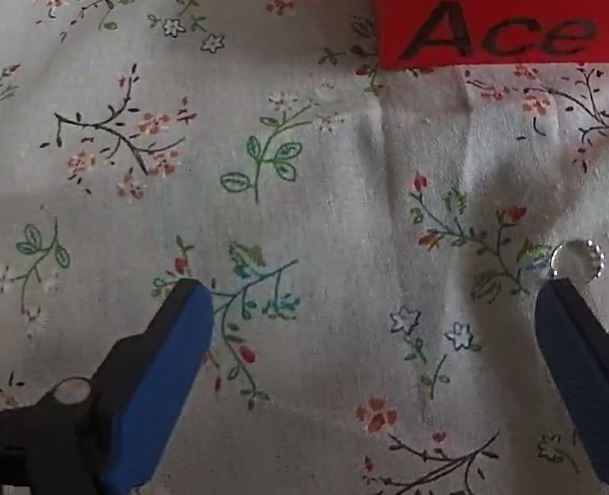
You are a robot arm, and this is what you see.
pixel of the floral bedspread: (79, 66)
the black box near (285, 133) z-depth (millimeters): Not visible
the spot at pixel (185, 264) observed depth (millimeters): 157
